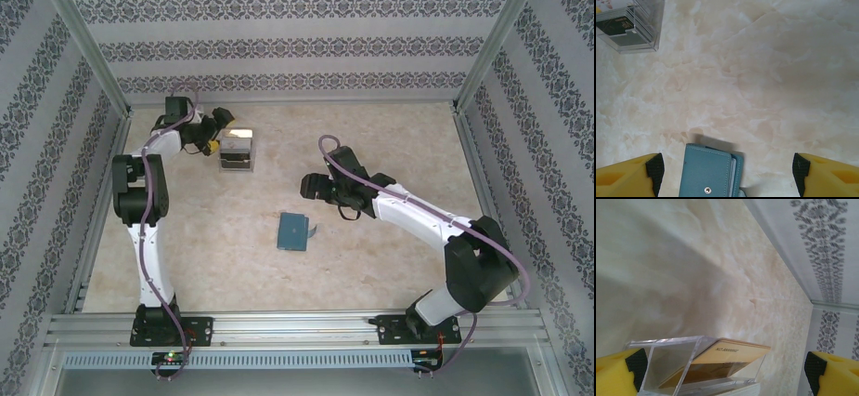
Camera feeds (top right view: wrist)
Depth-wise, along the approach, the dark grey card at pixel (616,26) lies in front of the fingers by 22 centimeters.
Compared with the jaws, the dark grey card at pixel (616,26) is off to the left.
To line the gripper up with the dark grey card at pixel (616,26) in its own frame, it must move 7 centimeters up.
